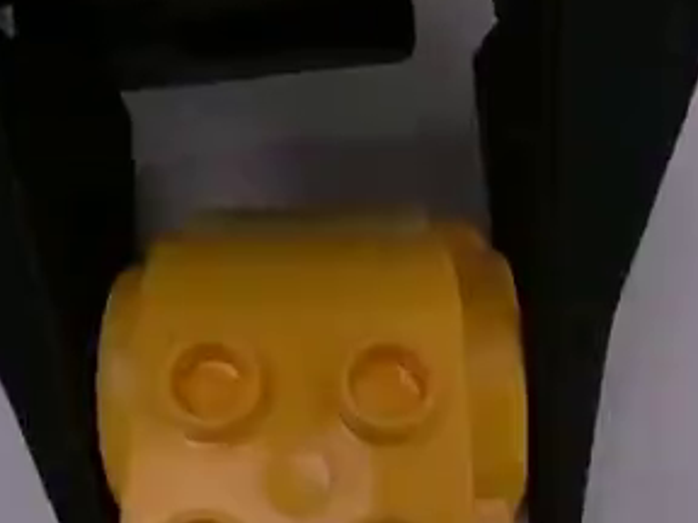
> Which object lies further away from the lens, the spot at pixel <679, 286> or the spot at pixel <18, 313>?
the spot at pixel <679, 286>
> Depth-wise, how much farther is the spot at pixel <212, 115> than the spot at pixel <98, 306>, in m?
0.052 m
> Give the depth of the spot at pixel <13, 282> relative to the camera. Answer in m.
0.106 m
